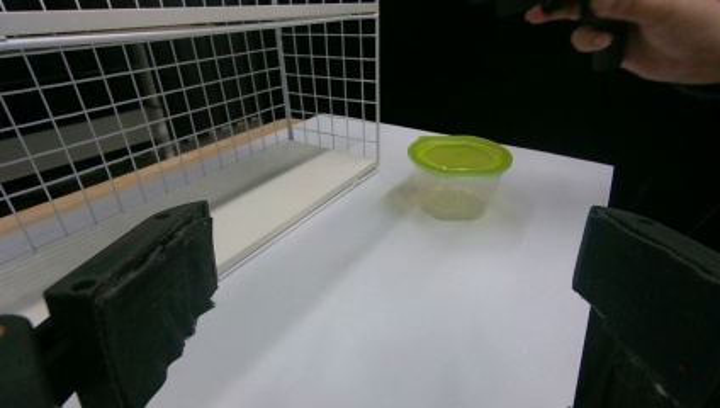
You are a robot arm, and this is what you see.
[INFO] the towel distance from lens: towel not visible
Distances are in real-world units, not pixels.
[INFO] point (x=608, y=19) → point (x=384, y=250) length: 11 inches
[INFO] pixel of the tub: (x=459, y=177)
